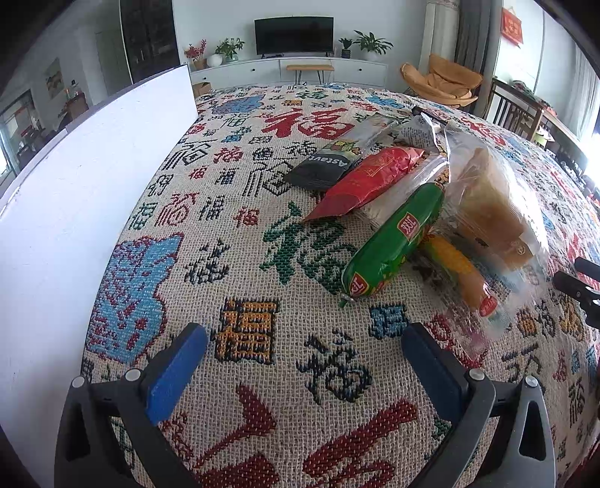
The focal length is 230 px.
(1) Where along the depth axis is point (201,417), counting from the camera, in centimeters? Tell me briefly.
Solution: The camera sees point (201,417) at a depth of 8.5 centimetres.
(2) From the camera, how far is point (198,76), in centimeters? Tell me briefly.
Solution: Point (198,76) sits 190.6 centimetres from the camera.
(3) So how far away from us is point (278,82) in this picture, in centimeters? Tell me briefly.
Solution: Along the camera's viewing axis, point (278,82) is 204.1 centimetres out.
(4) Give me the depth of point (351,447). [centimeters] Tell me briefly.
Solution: The estimated depth of point (351,447) from the camera is 7.8 centimetres.
